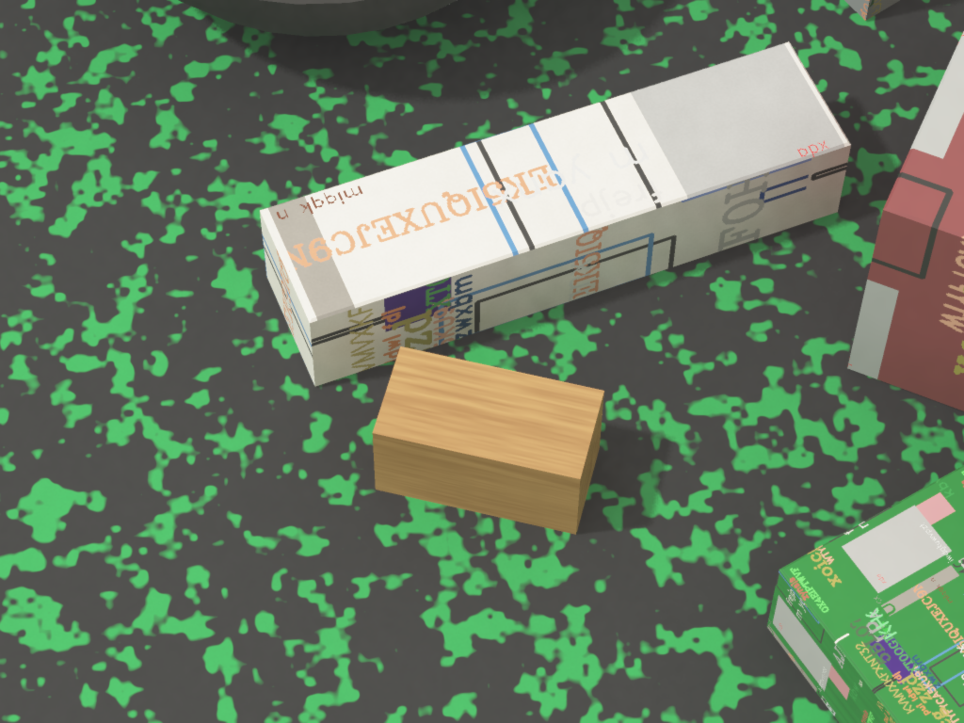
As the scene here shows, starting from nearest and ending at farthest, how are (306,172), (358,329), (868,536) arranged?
(868,536)
(358,329)
(306,172)

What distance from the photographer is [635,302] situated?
84.7cm

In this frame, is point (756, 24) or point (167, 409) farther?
point (756, 24)

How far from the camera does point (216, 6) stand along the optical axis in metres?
0.846

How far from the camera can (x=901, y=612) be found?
2.452 ft

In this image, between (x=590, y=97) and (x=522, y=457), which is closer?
(x=522, y=457)

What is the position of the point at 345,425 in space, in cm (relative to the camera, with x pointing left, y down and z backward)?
(4.2, 2.0, -82.2)

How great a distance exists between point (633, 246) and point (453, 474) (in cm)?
9.9

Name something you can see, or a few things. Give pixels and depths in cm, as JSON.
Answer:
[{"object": "box", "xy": [553, 211], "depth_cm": 82.0}]

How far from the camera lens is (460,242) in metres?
0.814

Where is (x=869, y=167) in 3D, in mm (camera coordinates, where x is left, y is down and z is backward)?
(-126, -63, -877)

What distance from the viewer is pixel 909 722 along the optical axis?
729 millimetres

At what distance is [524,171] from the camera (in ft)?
2.718

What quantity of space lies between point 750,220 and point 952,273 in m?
0.093

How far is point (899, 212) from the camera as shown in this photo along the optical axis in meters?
0.762

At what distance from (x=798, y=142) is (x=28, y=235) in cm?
24.6

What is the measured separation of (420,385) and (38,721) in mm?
146

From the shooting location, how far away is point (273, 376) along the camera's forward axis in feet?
2.728
